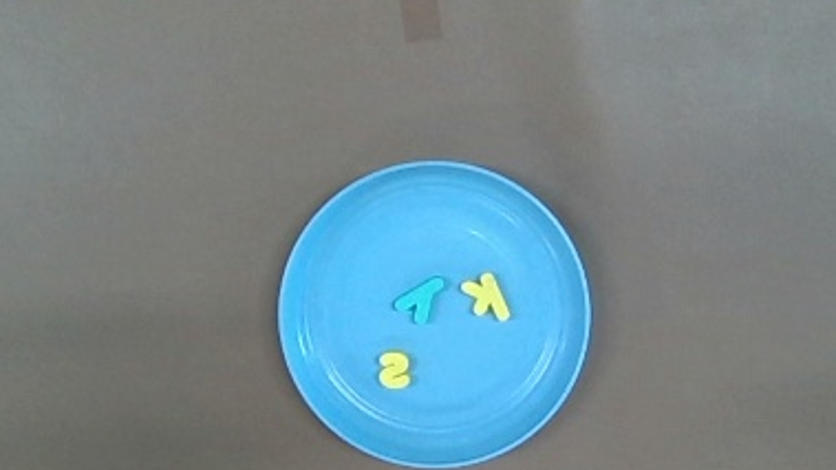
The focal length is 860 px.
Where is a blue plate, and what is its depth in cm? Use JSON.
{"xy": [433, 290], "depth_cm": 55.6}
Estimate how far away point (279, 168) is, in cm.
55.6
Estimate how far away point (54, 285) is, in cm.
56.8
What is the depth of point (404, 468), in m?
0.580
